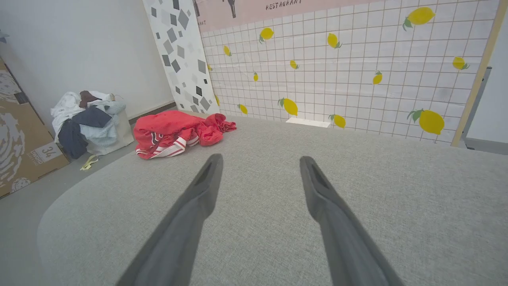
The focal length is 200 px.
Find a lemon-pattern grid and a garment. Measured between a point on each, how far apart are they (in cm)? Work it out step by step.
Lemon-pattern grid: at (373, 64), depth ≈ 73.4 cm
Garment: at (168, 130), depth ≈ 41.0 cm
Offset in the image plane ≈ 68.2 cm
Depth offset = 73.4 − 41.0 = 32.4 cm
Straight-line distance = √(offset in the image plane² + depth offset²) = √(68.2² + 32.4²) = 75.5 cm
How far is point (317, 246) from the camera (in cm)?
20.5
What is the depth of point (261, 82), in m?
1.066
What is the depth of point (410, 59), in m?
0.663
